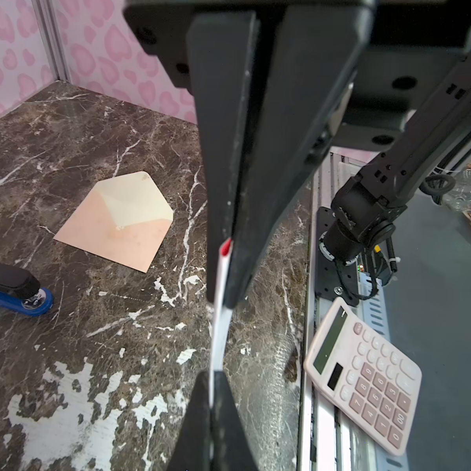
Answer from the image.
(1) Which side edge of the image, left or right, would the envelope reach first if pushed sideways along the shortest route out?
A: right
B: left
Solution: B: left
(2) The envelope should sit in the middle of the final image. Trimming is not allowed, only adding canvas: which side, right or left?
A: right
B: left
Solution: B: left
